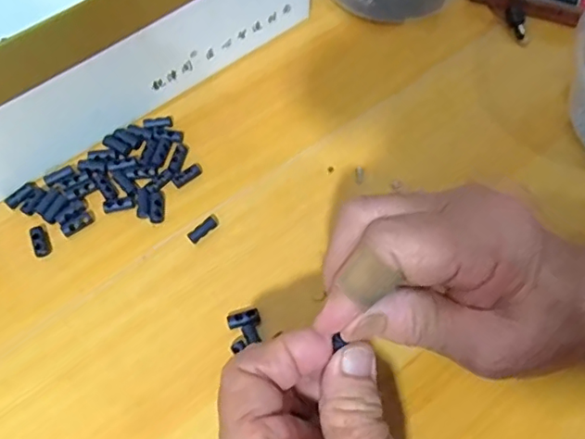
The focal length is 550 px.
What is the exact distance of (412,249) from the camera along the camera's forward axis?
8.01 inches

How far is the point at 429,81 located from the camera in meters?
0.374

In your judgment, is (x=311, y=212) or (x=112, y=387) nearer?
(x=112, y=387)

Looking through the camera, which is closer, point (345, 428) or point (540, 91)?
point (345, 428)

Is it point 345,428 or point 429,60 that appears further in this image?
point 429,60

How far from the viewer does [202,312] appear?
31.4 centimetres

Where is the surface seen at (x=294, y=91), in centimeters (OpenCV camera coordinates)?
(0.1, -9.0, 38.4)

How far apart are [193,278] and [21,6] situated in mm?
256

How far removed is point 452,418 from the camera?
0.289 metres

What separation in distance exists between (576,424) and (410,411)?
0.087 m

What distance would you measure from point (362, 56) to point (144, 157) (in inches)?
6.66

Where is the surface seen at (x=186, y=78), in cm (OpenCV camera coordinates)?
(-7.1, -9.4, 36.6)

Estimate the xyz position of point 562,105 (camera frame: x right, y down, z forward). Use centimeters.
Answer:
(18.0, -7.6, 36.6)

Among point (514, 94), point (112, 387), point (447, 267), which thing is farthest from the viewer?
point (514, 94)

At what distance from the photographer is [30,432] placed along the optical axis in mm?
289

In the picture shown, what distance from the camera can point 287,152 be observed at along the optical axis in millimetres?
360

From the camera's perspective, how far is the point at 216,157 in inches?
14.08

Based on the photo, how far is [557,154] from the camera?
353 mm

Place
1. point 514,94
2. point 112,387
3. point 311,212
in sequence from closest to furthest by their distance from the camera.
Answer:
point 112,387 → point 311,212 → point 514,94

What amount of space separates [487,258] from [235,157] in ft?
0.657

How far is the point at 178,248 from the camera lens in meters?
0.330

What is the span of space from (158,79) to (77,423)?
21.1 cm

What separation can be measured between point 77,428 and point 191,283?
96mm
